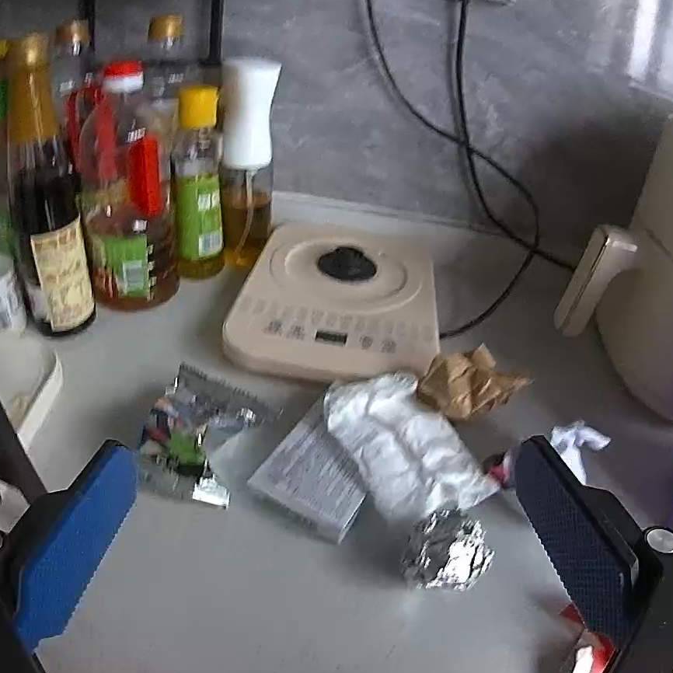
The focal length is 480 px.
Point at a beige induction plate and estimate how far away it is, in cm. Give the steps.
Pixel: (339, 301)
Endpoints: (227, 311), (435, 292)
Size in the image = √((435 − 227)² + (311 − 292)²) = 209 px
Actual size ≈ 18.9 cm
Distance = focal length × actual size ÷ size in the image = 480 × 18.9 ÷ 209 = 43.4 cm
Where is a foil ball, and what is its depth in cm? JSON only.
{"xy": [447, 549], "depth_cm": 21.8}
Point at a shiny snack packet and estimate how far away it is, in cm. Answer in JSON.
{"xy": [188, 434], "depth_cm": 26.1}
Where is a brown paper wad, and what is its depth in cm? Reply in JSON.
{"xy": [468, 383], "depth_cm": 30.1}
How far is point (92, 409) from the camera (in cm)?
31.8
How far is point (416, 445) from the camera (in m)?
0.284
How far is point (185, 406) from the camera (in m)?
0.282
